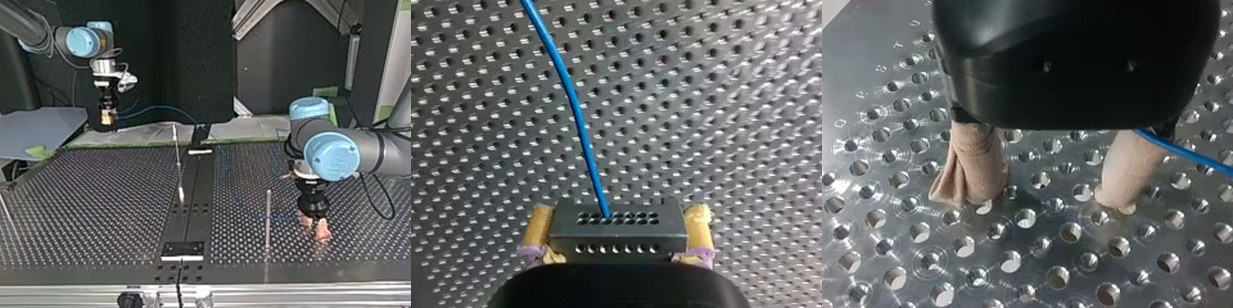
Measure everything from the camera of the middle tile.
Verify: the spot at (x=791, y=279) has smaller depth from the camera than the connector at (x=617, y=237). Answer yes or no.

no

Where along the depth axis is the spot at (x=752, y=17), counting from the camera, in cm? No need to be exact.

31

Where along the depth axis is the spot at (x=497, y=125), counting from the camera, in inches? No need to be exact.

14

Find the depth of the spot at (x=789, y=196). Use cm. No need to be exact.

39

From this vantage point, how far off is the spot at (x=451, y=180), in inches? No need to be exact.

15

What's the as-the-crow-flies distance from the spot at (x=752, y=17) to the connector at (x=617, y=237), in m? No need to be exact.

0.26

